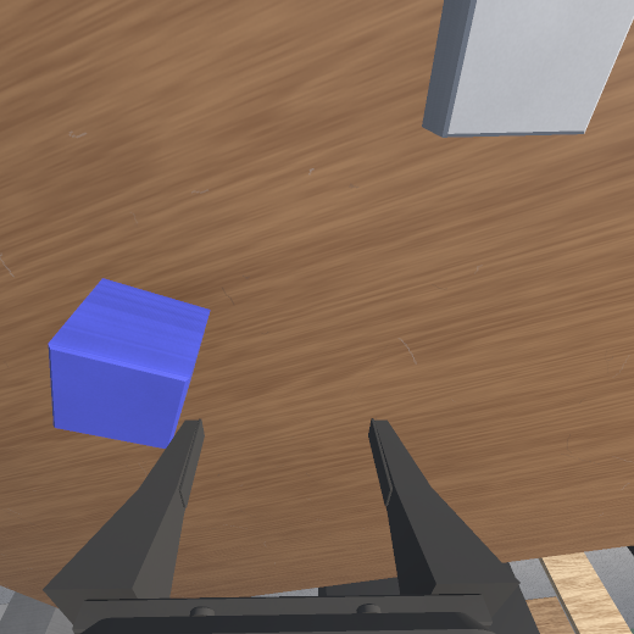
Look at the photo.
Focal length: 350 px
(1) Need the left-right offset of the cube at (124, 363) wrt the fingertips.
Solution: Left: 5.5 centimetres
(2) If the gripper moves 9 centimetres in the direction it points, is it still short of the point at (71, 0), or not? Reply YES or NO.
Solution: NO
(3) how far is the hand from the point at (579, 9) at the finger tips
Solution: 14.3 centimetres
(4) Does the point at (71, 0) lie on the left-hand or right-hand side of the gripper?
Solution: Left
